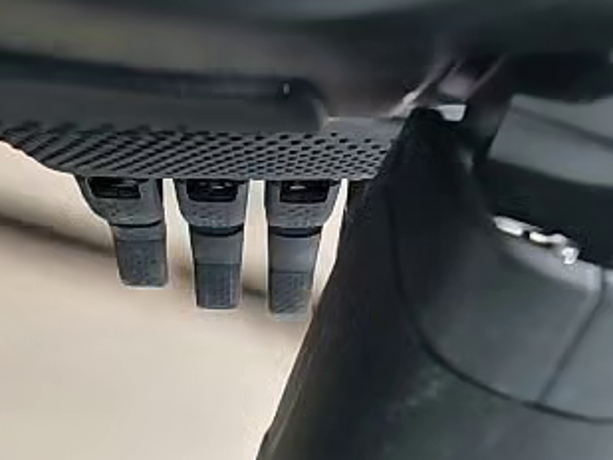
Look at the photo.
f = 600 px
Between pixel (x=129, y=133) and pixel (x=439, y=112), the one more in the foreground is pixel (x=439, y=112).
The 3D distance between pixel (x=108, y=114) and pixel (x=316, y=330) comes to 3 cm.
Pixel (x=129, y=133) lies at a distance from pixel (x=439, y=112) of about 4 cm.
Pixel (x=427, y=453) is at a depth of 6 cm.
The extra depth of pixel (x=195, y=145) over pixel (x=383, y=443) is 3 cm.
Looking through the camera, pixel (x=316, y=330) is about 7 cm away.
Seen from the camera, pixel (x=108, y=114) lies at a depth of 6 cm.
